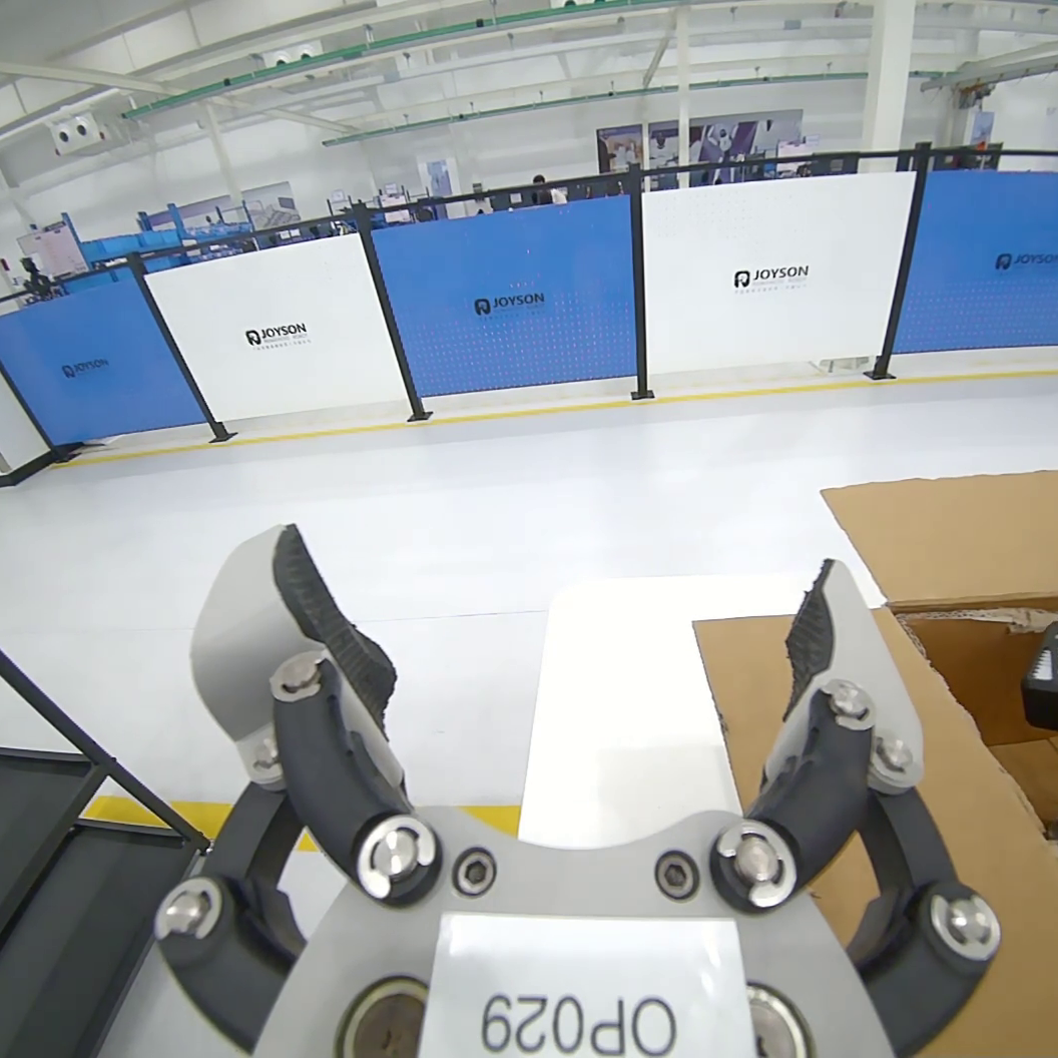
**Tell me the width of the fence panels in the real world.
[1] 1.30 m
[2] 0.93 m**
2

**What is the maximum extent of the fence panels?
[1] 0.40 m
[2] 0.74 m
[3] 0.21 m
[4] 1.37 m**
4

**How far from the camera would you say the fence panels is?
[1] 4.40 m
[2] 12.97 m
[3] 2.56 m
[4] 7.56 m**
3

